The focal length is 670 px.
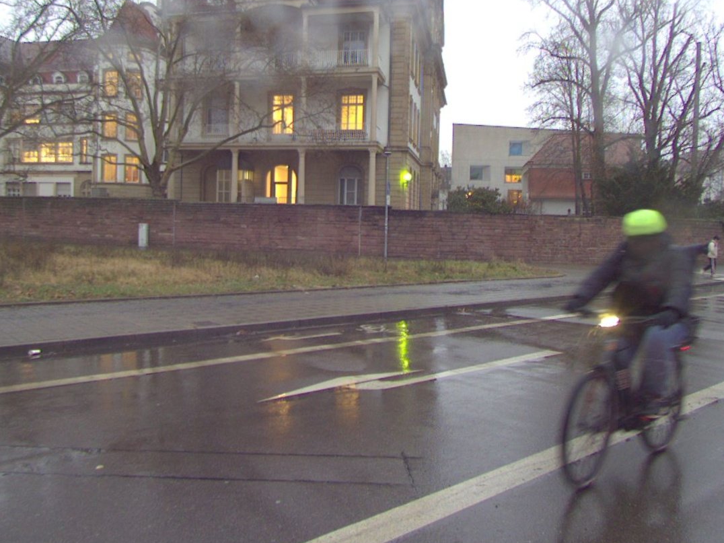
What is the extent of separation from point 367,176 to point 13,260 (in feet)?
98.7

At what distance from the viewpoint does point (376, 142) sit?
40118 mm

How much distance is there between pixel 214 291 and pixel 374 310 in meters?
3.36

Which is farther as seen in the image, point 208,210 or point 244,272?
point 208,210

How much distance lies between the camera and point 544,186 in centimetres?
6961

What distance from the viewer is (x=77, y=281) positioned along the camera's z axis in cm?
1284

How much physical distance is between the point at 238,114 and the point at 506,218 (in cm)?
1906

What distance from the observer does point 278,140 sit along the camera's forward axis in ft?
134

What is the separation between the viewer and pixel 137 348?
848 centimetres

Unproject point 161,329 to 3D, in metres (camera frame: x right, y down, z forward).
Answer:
(-2.84, 0.79, 9.29)

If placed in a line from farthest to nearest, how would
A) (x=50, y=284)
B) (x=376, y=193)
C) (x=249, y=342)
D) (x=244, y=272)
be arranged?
(x=376, y=193), (x=244, y=272), (x=50, y=284), (x=249, y=342)

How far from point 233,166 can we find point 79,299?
31496mm

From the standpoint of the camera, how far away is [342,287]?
15.7 m

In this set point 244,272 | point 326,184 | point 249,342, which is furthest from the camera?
point 326,184

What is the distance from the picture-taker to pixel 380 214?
30.7 meters

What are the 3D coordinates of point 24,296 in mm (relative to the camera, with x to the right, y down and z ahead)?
(-5679, 414, 10781)

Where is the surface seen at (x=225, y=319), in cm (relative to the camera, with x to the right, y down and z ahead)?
(-214, 73, 1039)

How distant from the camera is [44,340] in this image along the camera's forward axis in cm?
802

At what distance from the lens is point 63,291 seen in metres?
11.7

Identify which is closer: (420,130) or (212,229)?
(212,229)

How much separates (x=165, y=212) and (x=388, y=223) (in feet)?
36.0

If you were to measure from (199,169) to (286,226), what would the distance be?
16.7 meters

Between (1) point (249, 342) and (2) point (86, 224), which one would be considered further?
(2) point (86, 224)
